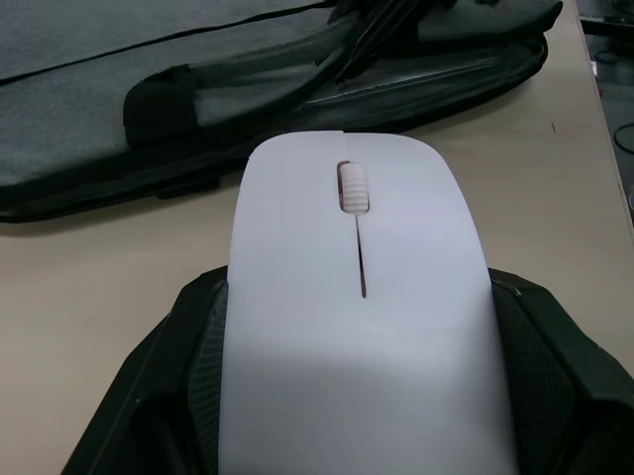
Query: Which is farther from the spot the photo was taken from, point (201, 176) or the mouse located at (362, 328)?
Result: Point (201, 176) sits farther back.
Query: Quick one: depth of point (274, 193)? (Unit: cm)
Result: About 8.9 centimetres from the camera.
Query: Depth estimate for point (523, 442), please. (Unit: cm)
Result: 6.5 centimetres from the camera.
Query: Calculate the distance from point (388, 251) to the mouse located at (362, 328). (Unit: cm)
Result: Close to 1.7 centimetres.
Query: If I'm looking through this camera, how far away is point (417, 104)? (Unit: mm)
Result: I'd say 228 millimetres.
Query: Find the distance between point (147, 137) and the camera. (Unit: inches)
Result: I'd say 8.0 inches.
